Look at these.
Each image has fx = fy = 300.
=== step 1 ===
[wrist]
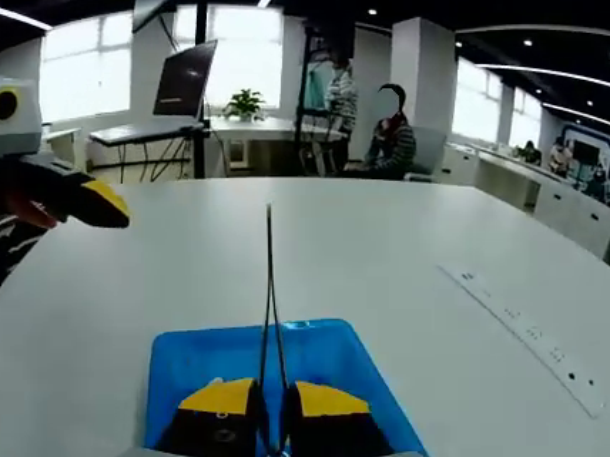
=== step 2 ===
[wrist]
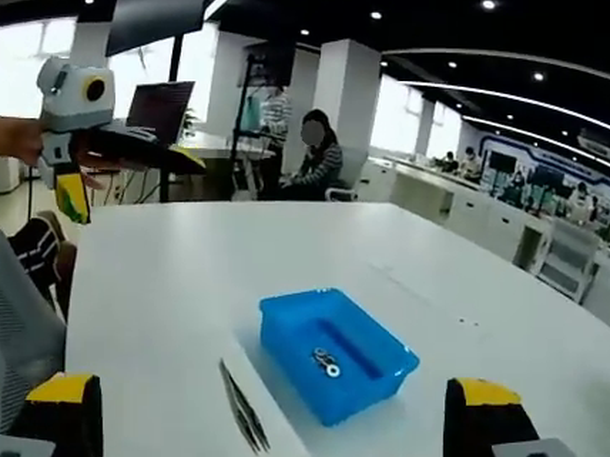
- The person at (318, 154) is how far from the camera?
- 88.0 inches
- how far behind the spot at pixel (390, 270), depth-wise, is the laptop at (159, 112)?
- 9.3 inches
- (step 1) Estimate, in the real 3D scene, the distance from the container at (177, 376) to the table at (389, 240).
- 14.2 inches
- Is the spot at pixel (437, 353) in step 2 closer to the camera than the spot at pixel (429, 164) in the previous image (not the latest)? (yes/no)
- Yes
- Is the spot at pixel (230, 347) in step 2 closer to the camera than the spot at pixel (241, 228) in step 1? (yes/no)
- Yes
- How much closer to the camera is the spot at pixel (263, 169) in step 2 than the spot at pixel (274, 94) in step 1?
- 58.7 inches
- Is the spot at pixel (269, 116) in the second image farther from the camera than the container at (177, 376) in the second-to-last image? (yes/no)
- Yes
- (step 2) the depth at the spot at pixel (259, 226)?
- 29.2 inches
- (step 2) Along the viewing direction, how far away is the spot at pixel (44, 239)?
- 26.8 inches
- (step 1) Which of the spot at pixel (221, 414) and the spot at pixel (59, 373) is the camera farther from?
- The spot at pixel (59, 373)
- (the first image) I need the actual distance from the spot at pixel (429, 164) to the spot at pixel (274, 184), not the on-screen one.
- 67.4 inches
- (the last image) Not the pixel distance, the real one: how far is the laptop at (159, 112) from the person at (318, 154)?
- 58.8 inches
